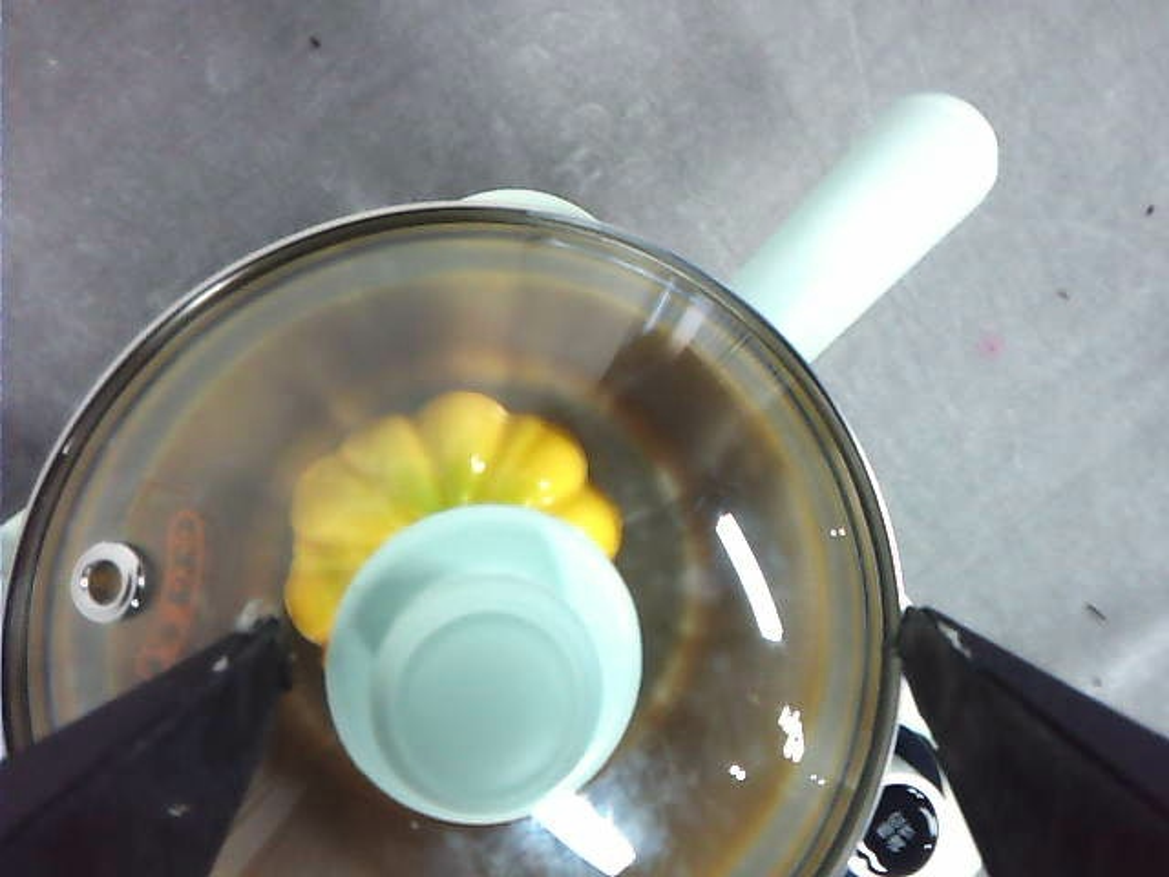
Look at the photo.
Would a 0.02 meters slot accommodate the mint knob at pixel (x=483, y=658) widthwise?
no
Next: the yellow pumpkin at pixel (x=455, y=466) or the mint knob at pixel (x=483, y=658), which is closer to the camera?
the mint knob
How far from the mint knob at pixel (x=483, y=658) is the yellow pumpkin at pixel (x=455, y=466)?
0.051 meters
